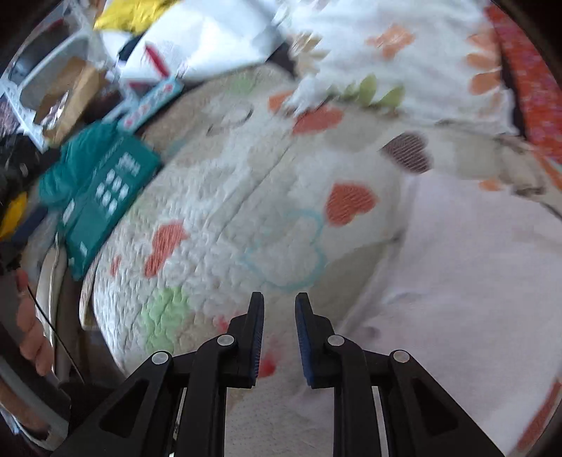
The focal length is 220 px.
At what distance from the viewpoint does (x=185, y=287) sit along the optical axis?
23.2cm

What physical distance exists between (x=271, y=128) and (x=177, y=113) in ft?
0.980

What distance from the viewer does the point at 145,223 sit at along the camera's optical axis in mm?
321

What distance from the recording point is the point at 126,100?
1.732 feet

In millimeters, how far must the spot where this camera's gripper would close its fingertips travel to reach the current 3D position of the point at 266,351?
75

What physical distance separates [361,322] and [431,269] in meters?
0.061

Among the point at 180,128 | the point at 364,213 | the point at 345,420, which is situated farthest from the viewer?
the point at 180,128

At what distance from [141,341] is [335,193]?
0.306 metres

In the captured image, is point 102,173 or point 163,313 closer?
point 163,313

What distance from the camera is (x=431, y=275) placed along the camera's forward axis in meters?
0.116

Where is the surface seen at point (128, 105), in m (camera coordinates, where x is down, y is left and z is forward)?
(-0.512, 0.563, 0.547)

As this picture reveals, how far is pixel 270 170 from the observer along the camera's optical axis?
0.293m

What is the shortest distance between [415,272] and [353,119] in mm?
273

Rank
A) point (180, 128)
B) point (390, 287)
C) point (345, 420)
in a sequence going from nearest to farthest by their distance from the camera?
point (345, 420), point (390, 287), point (180, 128)

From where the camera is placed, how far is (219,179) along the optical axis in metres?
0.316

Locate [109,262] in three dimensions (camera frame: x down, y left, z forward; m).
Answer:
(0.039, 0.313, 0.309)

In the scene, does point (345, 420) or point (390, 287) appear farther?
point (390, 287)

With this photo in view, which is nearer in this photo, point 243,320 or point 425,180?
point 243,320

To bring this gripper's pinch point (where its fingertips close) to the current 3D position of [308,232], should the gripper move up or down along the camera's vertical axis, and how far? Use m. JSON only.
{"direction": "up", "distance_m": 0.046}

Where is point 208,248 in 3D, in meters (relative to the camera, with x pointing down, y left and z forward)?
(0.009, 0.085, 0.255)

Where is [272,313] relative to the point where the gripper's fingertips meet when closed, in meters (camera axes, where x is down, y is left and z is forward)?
(0.030, 0.006, 0.063)

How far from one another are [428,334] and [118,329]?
367 mm

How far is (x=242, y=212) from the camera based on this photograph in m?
0.271

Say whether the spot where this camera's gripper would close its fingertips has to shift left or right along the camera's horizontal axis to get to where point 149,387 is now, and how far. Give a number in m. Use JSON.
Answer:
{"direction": "left", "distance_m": 0.042}

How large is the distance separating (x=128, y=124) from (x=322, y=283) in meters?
0.615

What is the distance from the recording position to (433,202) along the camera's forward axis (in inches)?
5.70

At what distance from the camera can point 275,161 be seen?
11.70 inches
